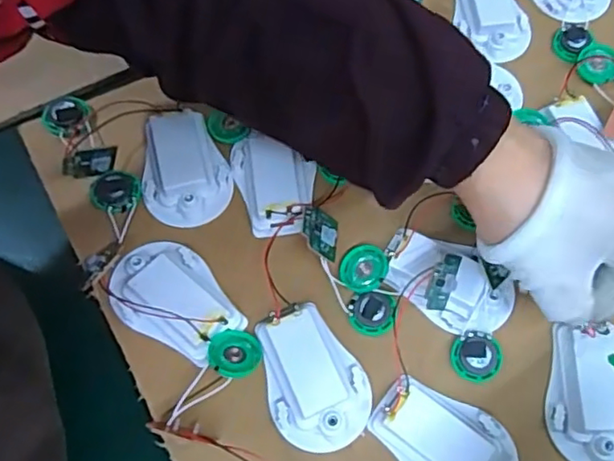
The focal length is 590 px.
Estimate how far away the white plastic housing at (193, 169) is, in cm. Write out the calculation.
Edge pixels: (187, 110), (187, 228)
True size: about 7.3 cm
Size in the image = 228 - 110 = 118 px
Depth = focal length * true size / size in the image = 590 * 7.3 / 118 = 36.5 cm
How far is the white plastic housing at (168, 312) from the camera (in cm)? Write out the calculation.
Edge pixels: (113, 267), (207, 364)
True size: about 7.4 cm
Size in the image = sqrt((207 - 113)^2 + (364 - 267)^2) = 135 px
Depth = focal length * true size / size in the image = 590 * 7.4 / 135 = 32.3 cm
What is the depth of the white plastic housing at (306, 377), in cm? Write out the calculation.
Edge pixels: (283, 315), (346, 447)
True size: about 7.9 cm
Size in the image = sqrt((346 - 283)^2 + (447 - 315)^2) = 146 px
Depth = focal length * true size / size in the image = 590 * 7.9 / 146 = 31.9 cm
